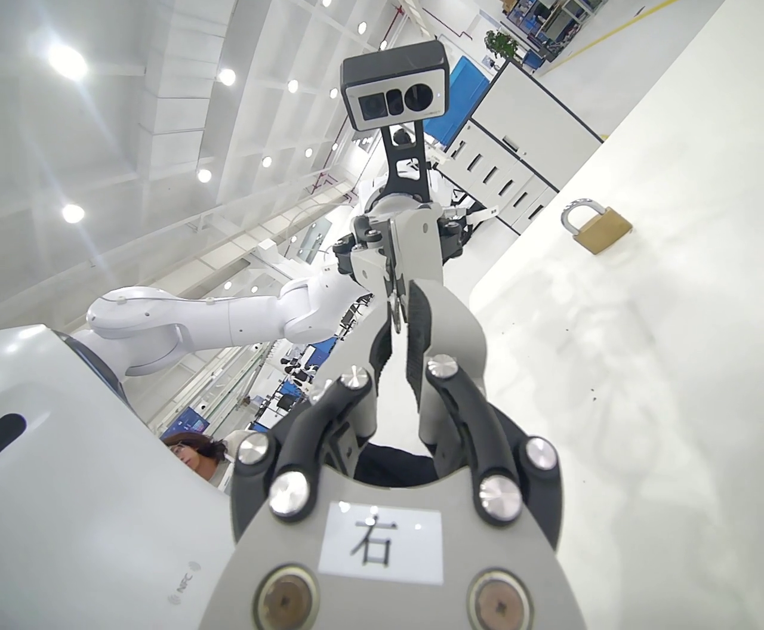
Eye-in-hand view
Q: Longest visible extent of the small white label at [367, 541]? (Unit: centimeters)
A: Approximately 2.1 cm.
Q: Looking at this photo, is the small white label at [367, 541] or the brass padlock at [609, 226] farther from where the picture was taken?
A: The brass padlock, it's more distant.
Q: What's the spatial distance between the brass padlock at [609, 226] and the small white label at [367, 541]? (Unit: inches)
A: I'd say 13.5 in.
